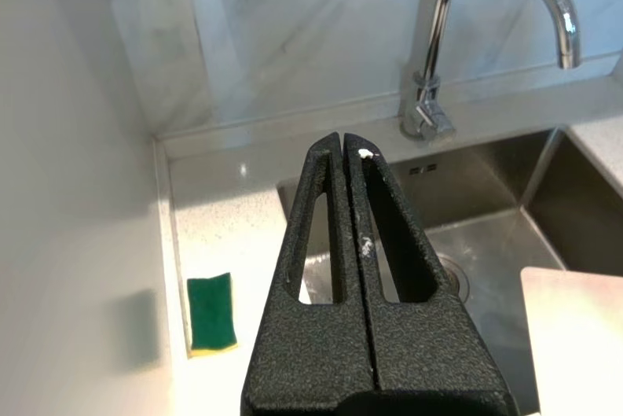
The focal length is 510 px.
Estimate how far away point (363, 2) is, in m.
0.70
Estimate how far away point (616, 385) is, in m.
0.59
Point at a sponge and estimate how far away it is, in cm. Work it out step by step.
Location: (208, 291)
Edges: (207, 278), (214, 352)
Size in the image = √((214 - 207)² + (352 - 278)²) = 74 px
Actual size ≈ 9.2 cm
Distance = focal length · actual size / size in the image = 510 · 9.2 / 74 = 63.4 cm
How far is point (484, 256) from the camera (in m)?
0.92
